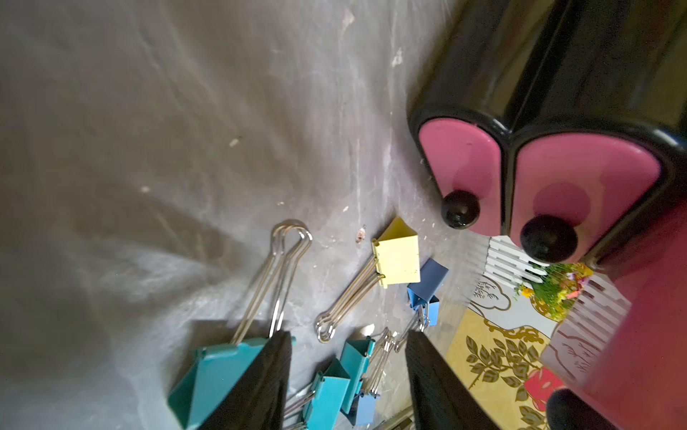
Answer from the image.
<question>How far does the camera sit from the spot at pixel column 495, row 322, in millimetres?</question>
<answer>Approx. 674 millimetres.</answer>
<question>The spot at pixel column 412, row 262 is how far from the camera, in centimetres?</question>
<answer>Approx. 18.9 centimetres.</answer>
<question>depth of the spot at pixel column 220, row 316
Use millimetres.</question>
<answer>Approx. 105 millimetres.</answer>
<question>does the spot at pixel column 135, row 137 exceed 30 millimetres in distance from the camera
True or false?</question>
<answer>True.</answer>
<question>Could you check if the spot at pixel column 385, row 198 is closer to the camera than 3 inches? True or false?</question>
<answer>False.</answer>
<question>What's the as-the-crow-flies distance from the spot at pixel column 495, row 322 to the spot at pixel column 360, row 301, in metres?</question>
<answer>Approx. 0.670 metres.</answer>
